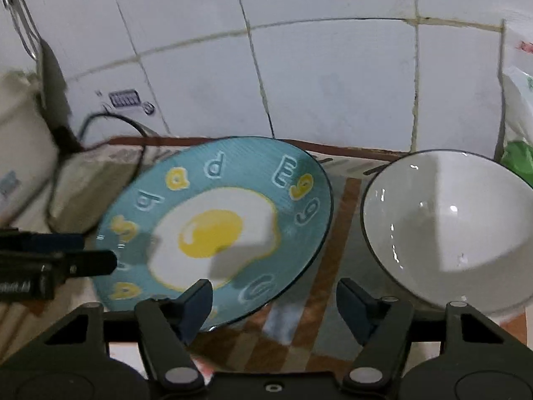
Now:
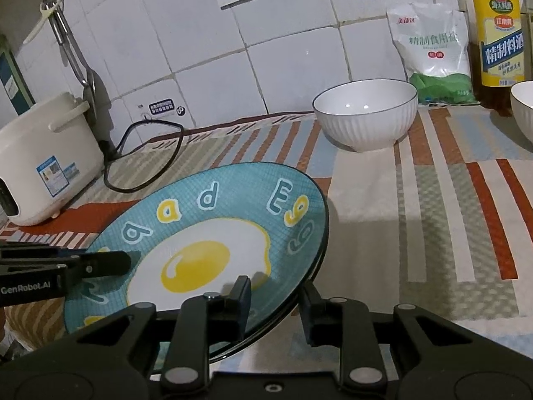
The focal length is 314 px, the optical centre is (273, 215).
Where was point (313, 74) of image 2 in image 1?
[355, 93]
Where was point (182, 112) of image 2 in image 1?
[151, 111]
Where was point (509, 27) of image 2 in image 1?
out of view
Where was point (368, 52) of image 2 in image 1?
[454, 79]
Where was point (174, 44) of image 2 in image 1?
[140, 13]
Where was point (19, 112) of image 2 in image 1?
out of view
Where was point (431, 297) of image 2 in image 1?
out of view
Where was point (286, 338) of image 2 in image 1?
out of view
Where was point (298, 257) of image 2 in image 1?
moved
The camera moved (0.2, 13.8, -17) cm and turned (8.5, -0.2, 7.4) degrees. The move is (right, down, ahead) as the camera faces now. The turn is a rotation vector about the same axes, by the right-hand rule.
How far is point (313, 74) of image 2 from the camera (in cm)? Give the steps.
Match in image 1: (355, 93)
Lens distortion: too large to triangulate
Depth by eye ≈ 45.0 cm
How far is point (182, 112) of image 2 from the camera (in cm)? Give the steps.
Match in image 1: (151, 111)
Lens distortion: too large to triangulate
Depth by eye ≈ 55.9 cm
